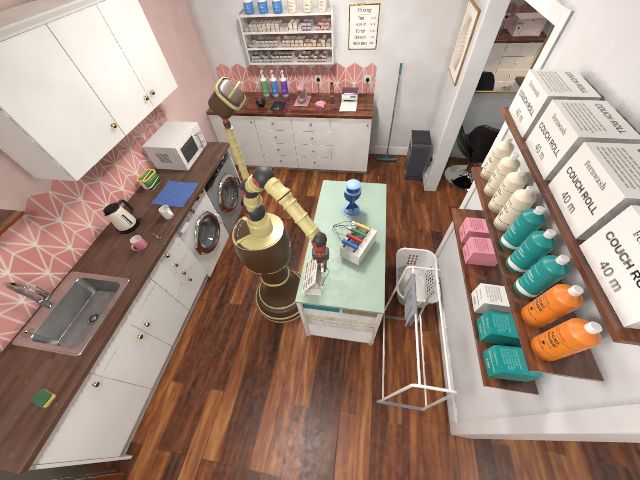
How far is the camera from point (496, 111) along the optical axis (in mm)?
3331

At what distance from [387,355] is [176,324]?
1931mm

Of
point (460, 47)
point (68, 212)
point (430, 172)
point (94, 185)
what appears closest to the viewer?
point (68, 212)

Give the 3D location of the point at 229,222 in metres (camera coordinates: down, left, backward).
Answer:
(-0.217, 1.122, -3.222)

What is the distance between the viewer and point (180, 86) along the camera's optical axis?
293.9 centimetres

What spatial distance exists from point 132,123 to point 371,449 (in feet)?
10.109

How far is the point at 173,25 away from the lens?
275.6 cm

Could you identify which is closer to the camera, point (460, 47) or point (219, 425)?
point (219, 425)

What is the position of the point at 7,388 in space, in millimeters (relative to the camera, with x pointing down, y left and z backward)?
(857, 1802, -1500)

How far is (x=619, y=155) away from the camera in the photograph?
2.409ft

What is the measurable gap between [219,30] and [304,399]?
13.426 ft

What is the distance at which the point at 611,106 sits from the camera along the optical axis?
886mm

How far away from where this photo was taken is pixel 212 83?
138.62 inches

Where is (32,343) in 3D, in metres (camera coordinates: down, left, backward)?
(0.656, 1.823, -1.649)

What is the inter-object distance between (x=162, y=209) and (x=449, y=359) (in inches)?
106.91

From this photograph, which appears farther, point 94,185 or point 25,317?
point 94,185

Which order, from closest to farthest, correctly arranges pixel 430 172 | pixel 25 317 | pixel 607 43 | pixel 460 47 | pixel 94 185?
pixel 607 43 → pixel 25 317 → pixel 94 185 → pixel 460 47 → pixel 430 172

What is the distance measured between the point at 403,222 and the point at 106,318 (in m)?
2.976

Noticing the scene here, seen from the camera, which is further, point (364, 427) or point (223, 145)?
point (223, 145)

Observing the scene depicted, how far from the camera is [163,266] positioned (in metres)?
2.142

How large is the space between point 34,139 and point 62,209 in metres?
0.635

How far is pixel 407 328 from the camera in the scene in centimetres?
245.9

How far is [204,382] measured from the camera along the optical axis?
2.284 meters
